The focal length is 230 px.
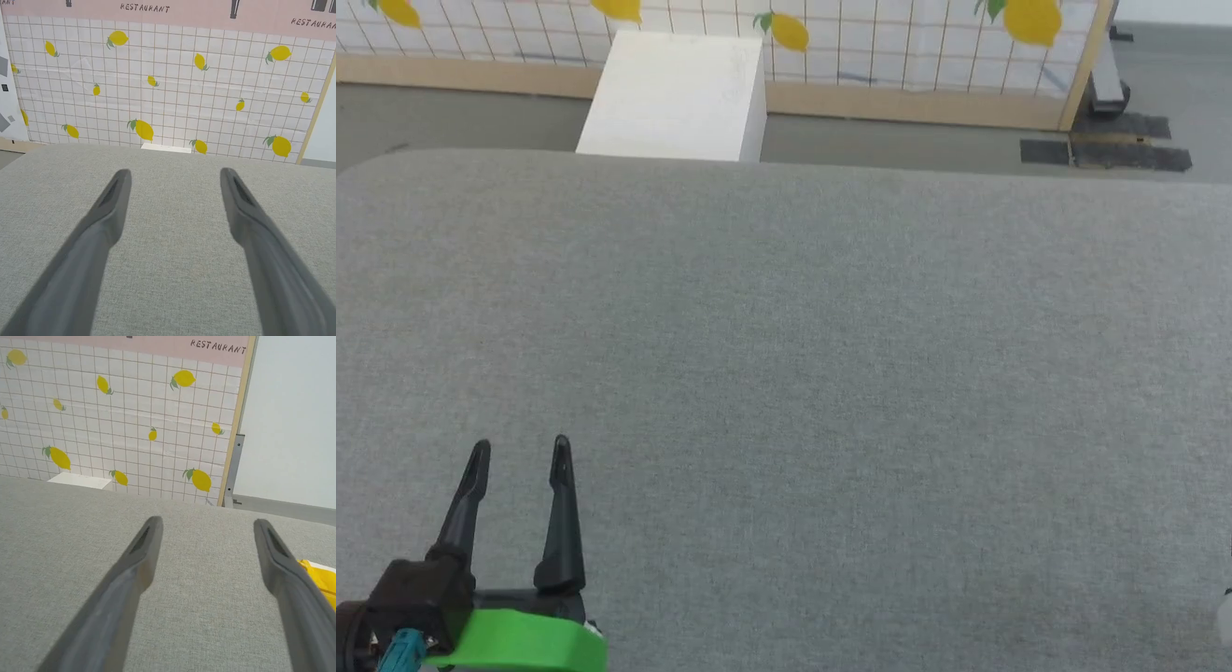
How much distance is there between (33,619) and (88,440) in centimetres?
81.3

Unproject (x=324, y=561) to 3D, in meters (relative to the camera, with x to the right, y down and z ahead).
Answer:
(0.235, 0.088, 0.318)

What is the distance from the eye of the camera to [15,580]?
0.26m

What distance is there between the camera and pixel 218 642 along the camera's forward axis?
204 millimetres

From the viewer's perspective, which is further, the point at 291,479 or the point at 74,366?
the point at 291,479

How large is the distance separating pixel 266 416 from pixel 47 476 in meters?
0.94

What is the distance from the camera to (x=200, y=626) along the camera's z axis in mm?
217

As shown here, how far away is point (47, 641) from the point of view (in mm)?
205

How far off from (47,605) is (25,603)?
0.070 ft

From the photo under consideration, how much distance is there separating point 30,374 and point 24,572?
85.2 cm

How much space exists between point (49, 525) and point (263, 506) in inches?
37.88

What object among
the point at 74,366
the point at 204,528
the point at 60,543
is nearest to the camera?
the point at 60,543

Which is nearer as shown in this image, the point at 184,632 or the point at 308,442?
the point at 184,632

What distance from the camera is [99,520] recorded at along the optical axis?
1.177ft

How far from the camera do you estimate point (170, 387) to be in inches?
30.50

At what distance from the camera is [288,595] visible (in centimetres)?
6.7

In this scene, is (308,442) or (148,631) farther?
(308,442)

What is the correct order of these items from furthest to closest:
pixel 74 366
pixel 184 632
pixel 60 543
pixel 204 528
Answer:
pixel 74 366
pixel 204 528
pixel 60 543
pixel 184 632

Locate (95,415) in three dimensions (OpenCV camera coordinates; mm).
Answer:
(-256, -322, 878)

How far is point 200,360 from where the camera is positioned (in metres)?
0.72

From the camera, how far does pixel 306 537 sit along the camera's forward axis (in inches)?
14.52

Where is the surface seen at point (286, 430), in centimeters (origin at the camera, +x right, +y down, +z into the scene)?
(49.8, -31.1, 90.8)

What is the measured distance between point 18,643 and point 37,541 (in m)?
0.13
